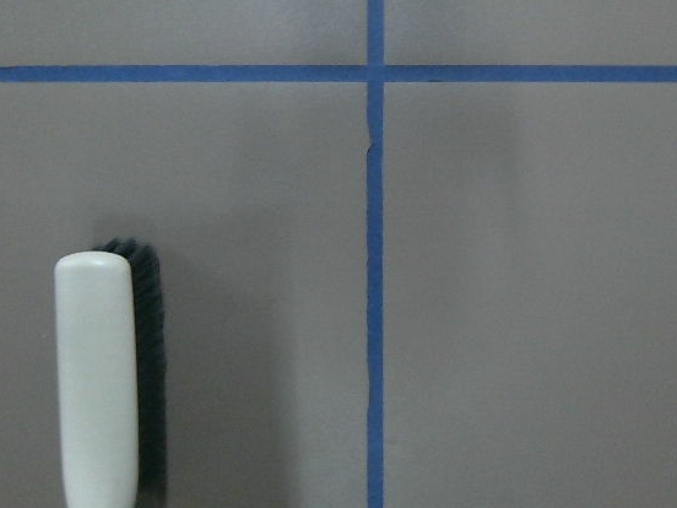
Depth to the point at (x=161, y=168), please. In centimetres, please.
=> The range from the camera to the point at (x=161, y=168) is 34.6 centimetres.
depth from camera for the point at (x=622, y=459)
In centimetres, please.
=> The distance from the camera to the point at (x=622, y=459) is 34.7 centimetres.
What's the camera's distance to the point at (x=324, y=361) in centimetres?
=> The scene depth at the point at (x=324, y=361) is 34.9 centimetres.
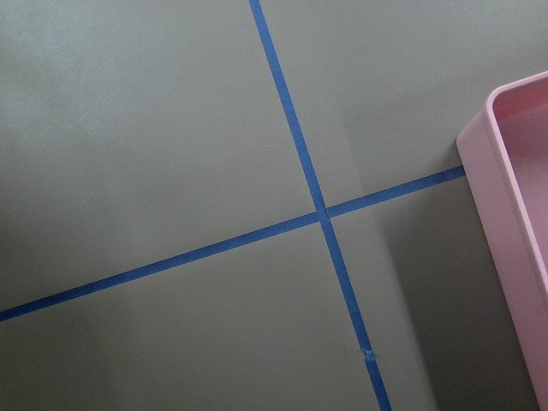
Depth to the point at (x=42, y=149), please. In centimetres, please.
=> The range from the camera to the point at (x=42, y=149) is 41.7 centimetres.
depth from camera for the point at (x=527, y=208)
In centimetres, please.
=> The distance from the camera to the point at (x=527, y=208) is 35.1 centimetres.
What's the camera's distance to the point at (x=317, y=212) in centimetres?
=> The scene depth at the point at (x=317, y=212) is 37.8 centimetres.
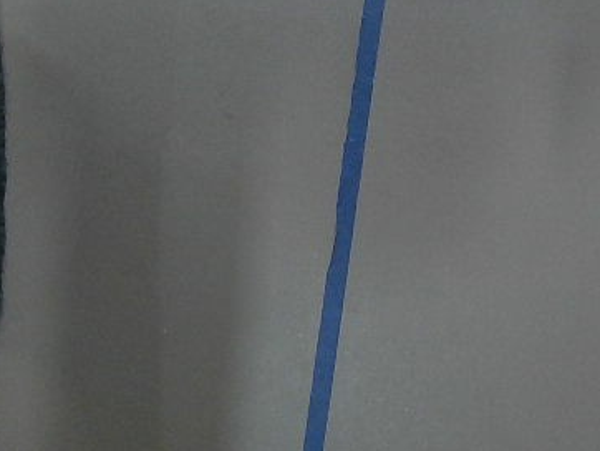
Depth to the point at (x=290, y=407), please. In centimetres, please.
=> The range from the camera to the point at (x=290, y=407) is 39.0 centimetres.
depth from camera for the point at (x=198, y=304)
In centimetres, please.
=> The distance from the camera to the point at (x=198, y=304) is 38.9 centimetres.
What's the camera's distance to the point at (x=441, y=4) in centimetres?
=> The scene depth at the point at (x=441, y=4) is 35.9 centimetres.
